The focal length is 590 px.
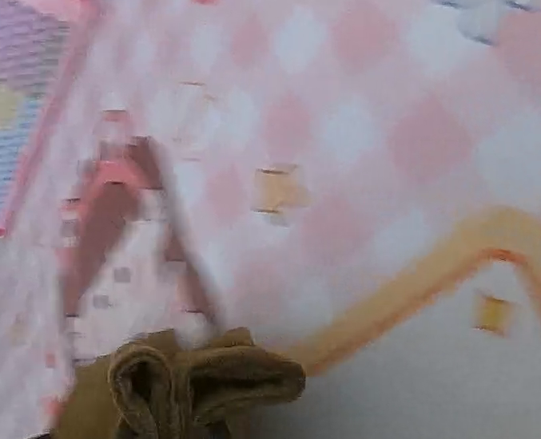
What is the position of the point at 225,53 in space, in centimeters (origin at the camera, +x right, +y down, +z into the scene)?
(-2.0, -8.2, 28.7)

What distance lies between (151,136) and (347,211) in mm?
163

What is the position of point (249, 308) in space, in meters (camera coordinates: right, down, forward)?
(-0.009, 0.039, 0.262)

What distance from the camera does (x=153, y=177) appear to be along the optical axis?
0.338 meters

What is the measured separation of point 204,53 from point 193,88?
0.020 metres

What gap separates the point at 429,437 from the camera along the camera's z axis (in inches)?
7.16

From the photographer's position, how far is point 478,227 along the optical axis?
176mm

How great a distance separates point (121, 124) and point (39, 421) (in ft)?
0.942

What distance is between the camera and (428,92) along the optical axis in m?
0.193

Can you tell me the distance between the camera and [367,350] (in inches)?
8.14

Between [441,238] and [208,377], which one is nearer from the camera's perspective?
[208,377]

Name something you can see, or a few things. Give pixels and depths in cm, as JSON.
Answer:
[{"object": "garment", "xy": [203, 382], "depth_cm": 12.1}]

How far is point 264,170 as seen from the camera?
0.259 meters

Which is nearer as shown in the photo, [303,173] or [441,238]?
[441,238]

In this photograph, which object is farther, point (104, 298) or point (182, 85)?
point (104, 298)

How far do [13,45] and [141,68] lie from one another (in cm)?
15.1

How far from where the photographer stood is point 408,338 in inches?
7.60

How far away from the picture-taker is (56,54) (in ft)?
1.447
